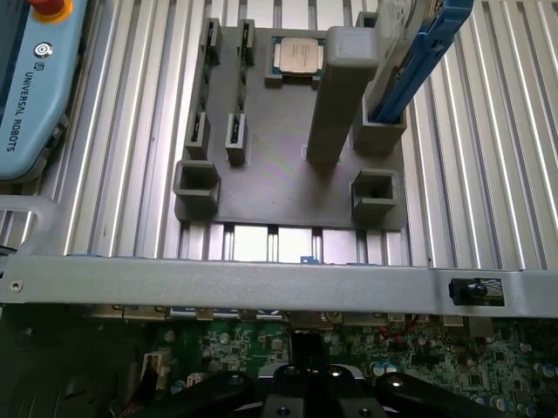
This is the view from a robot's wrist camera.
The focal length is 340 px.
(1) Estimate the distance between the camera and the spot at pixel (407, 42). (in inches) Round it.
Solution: ~9 inches
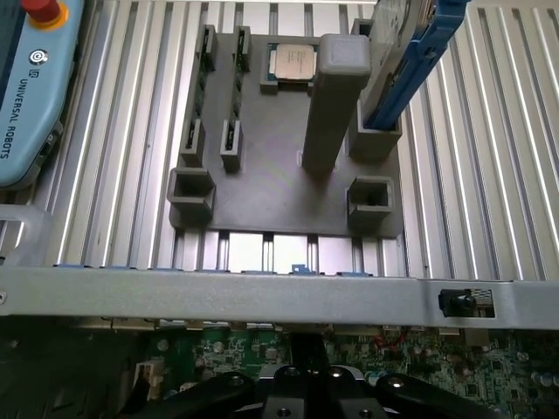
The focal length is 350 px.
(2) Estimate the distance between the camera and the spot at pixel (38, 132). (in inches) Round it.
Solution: ~12 inches
